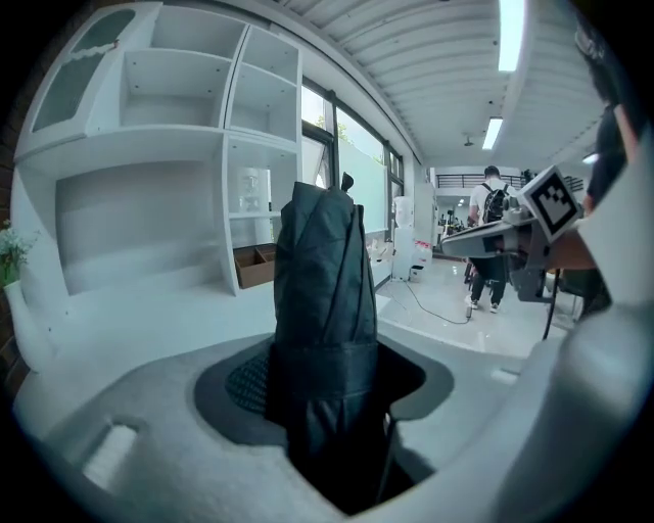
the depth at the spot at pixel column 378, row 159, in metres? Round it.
2.41 metres, roughly.
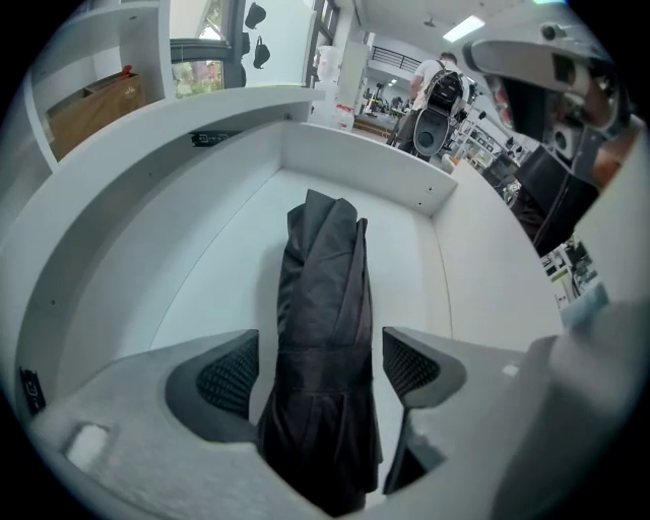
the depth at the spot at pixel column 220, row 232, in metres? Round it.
0.15 metres, roughly.
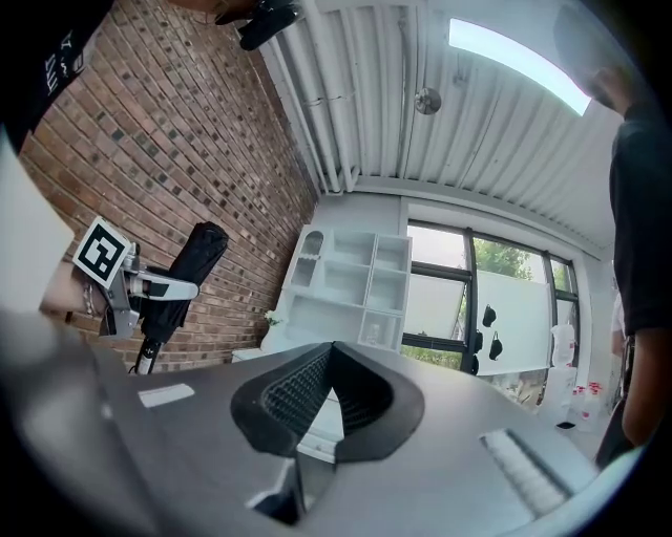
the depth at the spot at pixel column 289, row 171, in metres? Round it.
1.26 metres, roughly.
